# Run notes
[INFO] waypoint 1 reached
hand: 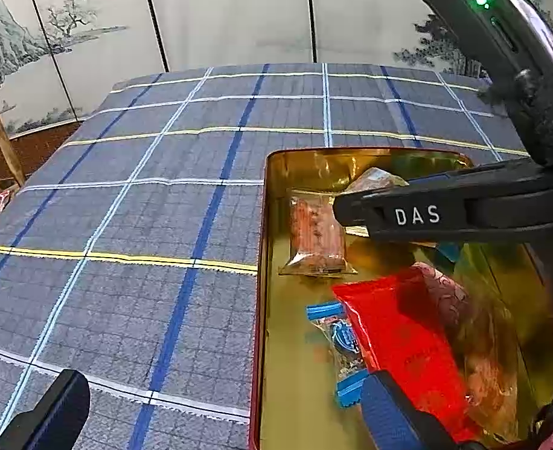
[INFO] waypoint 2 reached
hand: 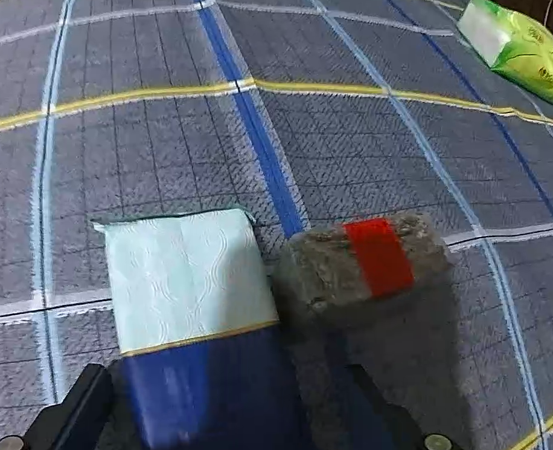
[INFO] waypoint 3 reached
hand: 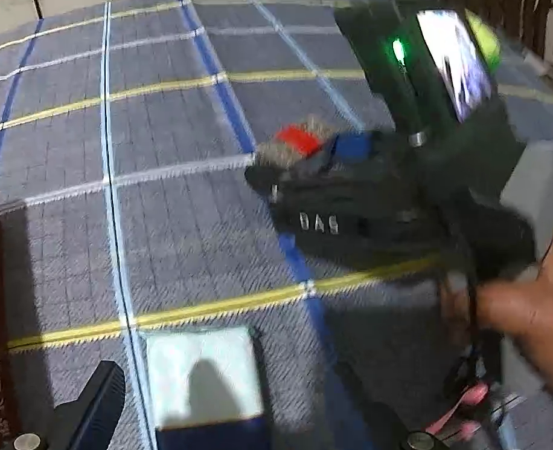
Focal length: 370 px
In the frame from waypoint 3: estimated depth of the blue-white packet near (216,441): 15 centimeters
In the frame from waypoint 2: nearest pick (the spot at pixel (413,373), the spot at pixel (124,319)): The spot at pixel (124,319)
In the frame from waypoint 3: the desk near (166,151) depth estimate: 27 centimeters
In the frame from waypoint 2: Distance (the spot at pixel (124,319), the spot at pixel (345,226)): 8 centimeters
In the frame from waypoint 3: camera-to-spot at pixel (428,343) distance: 21 centimeters
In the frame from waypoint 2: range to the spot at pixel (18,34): 20 centimeters
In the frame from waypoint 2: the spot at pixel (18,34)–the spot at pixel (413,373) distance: 32 centimeters
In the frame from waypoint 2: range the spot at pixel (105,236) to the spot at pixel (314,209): 9 centimeters
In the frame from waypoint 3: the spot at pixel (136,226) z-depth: 23 centimeters
